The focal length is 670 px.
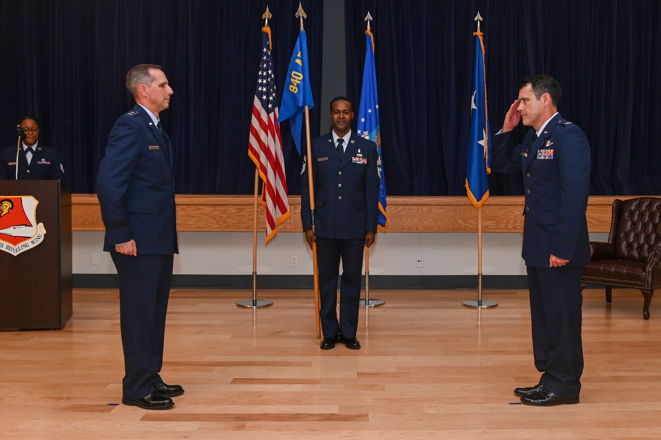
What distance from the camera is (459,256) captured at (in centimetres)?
677

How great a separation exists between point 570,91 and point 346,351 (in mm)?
3986

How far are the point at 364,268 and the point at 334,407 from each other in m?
3.43

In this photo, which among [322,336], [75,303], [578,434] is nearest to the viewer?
[578,434]

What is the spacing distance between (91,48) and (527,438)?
5.88 metres

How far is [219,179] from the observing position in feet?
22.6

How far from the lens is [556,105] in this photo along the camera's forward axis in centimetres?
330

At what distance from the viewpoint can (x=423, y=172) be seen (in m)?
6.83

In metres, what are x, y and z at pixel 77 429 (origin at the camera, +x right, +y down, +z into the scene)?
(-1.13, 0.93, 3.04)

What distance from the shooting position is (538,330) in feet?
11.4

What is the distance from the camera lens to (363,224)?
4.48m

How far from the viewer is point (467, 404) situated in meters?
3.34

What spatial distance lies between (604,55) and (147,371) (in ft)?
18.4

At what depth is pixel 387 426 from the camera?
3.05 metres

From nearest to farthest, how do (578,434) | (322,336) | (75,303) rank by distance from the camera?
(578,434)
(322,336)
(75,303)

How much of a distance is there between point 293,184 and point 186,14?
2047mm

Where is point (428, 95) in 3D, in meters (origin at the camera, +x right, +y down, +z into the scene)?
(1.02, -1.28, 6.86)

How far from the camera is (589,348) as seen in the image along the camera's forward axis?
14.6 feet

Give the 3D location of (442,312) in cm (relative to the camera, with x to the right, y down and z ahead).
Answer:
(96, 79, 572)

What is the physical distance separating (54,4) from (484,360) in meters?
5.57

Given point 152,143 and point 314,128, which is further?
point 314,128

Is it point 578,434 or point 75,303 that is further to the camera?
point 75,303
